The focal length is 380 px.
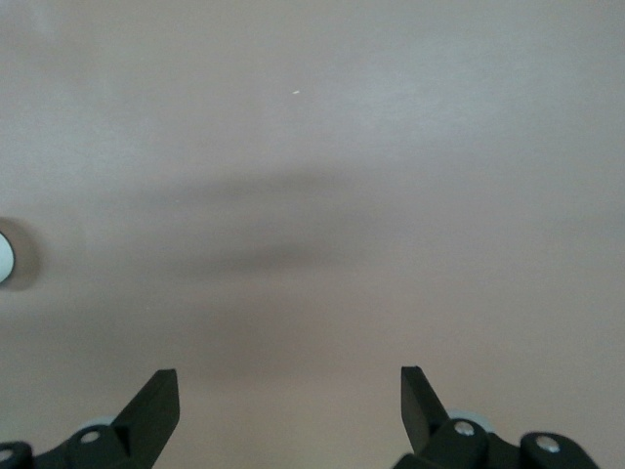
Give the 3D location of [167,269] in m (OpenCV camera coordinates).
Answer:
(-0.227, 0.051, 0.580)

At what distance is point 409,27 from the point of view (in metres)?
0.465

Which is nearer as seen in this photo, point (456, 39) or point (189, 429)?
point (456, 39)

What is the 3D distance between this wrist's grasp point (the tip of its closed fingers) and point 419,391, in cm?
6.0

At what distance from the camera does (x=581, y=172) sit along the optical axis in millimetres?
483

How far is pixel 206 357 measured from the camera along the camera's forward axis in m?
0.609

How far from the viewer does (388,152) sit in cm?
50.3

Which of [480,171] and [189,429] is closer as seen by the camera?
[480,171]

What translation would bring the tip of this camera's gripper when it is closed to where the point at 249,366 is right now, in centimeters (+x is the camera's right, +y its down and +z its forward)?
(-9.4, 15.0, 44.0)

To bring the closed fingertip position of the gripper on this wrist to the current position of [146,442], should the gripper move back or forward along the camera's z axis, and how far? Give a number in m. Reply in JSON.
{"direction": "back", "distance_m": 0.042}

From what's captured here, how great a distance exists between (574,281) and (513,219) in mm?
127

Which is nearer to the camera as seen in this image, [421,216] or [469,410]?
[421,216]

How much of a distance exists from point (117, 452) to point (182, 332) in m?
0.542

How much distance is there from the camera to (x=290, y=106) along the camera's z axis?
1.647ft

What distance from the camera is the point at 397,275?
0.543 meters

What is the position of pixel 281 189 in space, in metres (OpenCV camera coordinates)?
(-0.047, -0.066, 0.530)

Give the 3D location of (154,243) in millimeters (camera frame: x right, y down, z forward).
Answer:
(-243, 12, 572)

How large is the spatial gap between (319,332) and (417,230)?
0.698ft

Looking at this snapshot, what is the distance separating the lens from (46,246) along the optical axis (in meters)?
0.593

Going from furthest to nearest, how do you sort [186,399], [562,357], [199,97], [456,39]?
[186,399] > [562,357] > [199,97] > [456,39]

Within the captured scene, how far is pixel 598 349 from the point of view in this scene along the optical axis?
0.538m

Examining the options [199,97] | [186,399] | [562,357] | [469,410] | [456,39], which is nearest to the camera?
[456,39]

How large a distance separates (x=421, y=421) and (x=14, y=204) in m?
0.687

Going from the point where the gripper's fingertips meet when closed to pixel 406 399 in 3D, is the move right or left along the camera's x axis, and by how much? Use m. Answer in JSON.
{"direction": "right", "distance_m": 0.045}

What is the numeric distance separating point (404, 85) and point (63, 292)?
610 millimetres

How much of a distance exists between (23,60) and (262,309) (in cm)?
48.8

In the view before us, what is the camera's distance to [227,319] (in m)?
0.589
